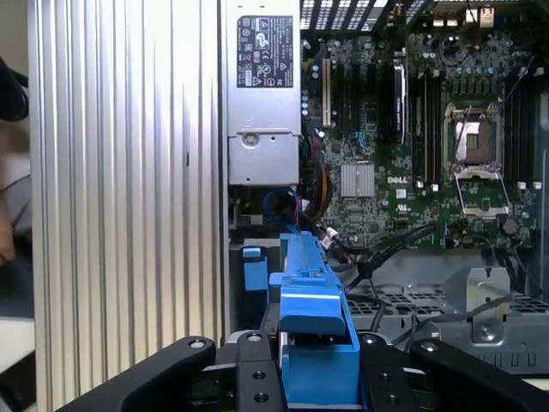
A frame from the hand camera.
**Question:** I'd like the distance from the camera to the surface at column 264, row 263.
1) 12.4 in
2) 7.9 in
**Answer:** 1

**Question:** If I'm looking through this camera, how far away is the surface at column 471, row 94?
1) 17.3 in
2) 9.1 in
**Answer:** 1

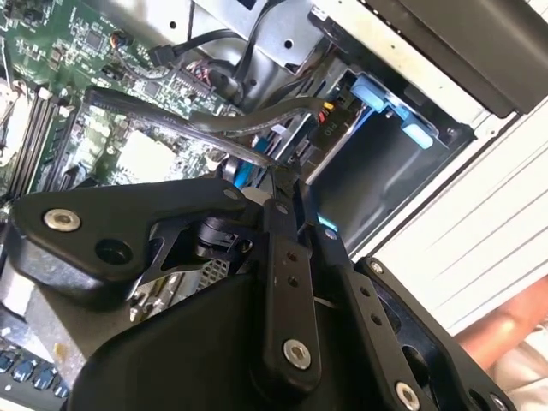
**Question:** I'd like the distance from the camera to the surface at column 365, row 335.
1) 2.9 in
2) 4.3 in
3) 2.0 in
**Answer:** 1

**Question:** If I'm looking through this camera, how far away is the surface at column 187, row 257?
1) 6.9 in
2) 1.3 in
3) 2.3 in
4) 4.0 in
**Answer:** 4

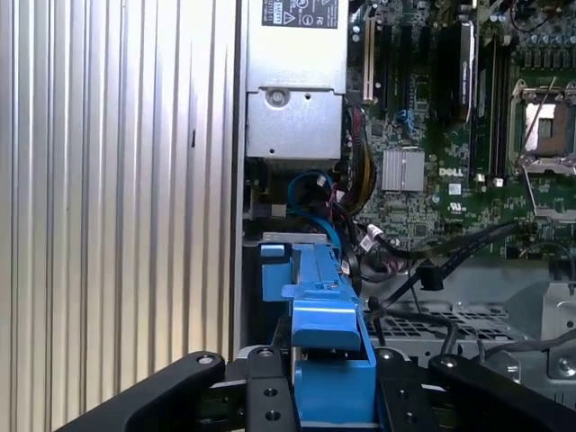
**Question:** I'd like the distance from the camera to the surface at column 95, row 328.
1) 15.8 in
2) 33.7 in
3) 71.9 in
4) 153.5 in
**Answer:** 1

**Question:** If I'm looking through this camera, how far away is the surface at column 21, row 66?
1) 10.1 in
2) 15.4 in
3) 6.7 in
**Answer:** 2

